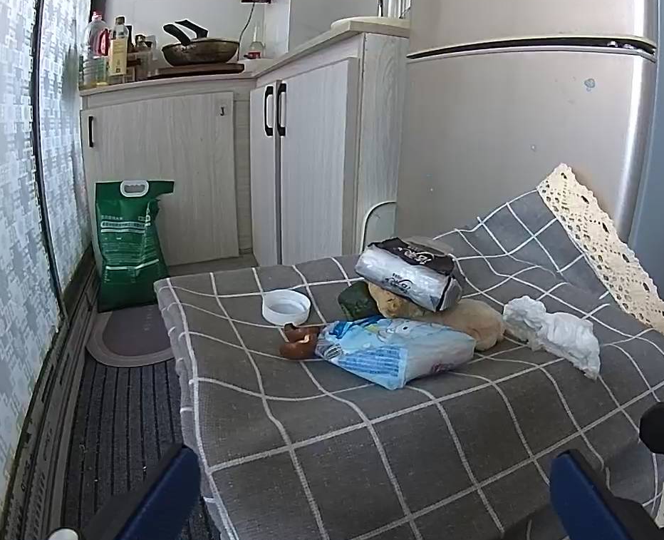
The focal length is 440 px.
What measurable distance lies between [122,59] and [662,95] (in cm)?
151.8

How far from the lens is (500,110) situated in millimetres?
431

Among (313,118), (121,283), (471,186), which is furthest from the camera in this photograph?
(121,283)

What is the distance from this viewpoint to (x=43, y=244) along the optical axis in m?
0.883

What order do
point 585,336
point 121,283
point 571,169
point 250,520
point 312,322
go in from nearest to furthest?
point 250,520 < point 585,336 < point 312,322 < point 571,169 < point 121,283

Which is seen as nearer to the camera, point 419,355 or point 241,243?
point 419,355

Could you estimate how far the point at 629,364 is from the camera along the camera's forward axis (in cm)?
20.2

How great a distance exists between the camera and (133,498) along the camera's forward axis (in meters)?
0.079

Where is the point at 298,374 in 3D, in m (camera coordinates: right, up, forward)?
(-0.018, -0.053, 0.218)

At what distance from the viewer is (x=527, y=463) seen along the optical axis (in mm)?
161

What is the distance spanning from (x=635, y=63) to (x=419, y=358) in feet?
1.042

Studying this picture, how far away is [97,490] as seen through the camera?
632mm

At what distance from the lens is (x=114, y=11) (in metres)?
1.489

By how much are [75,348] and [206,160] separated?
75.2 cm

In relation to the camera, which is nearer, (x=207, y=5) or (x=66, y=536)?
(x=66, y=536)

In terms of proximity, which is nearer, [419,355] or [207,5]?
[419,355]

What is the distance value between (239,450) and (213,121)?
1416 mm

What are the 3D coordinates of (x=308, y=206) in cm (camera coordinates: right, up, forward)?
(-4.9, 13.1, 90.0)

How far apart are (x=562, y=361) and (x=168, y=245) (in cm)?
146.1

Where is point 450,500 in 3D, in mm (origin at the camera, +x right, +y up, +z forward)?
(45, -88, 147)

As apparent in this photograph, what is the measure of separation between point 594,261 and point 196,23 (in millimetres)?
1884

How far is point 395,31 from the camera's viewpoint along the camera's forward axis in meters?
0.626

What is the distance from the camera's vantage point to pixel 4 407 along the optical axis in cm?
52.4
